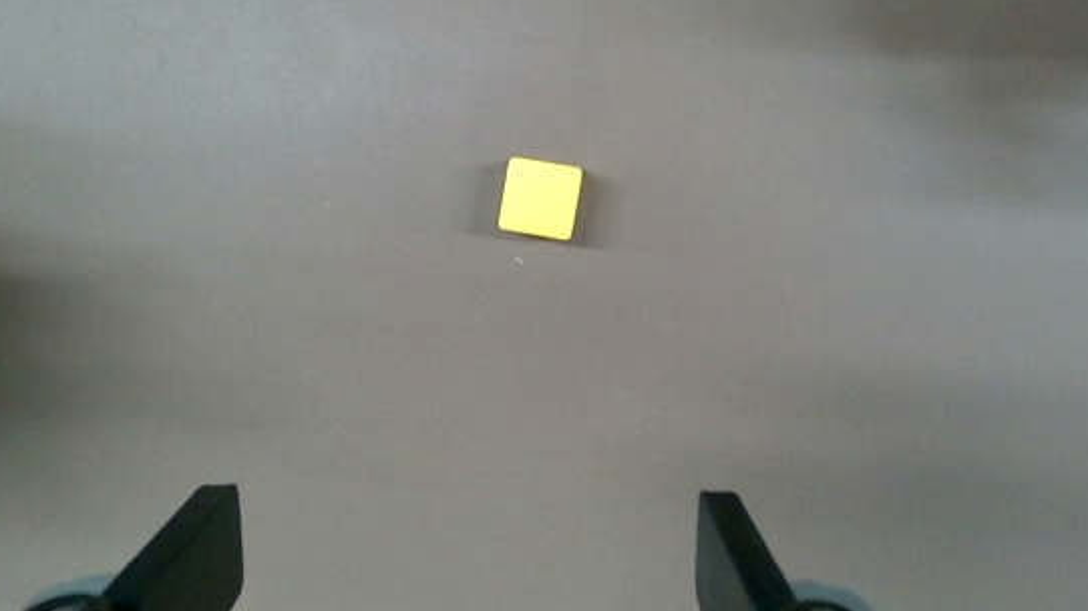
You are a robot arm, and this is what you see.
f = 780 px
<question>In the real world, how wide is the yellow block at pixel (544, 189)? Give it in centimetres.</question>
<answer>5.0 cm.</answer>
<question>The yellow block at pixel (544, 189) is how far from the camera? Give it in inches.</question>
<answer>20.7 in.</answer>
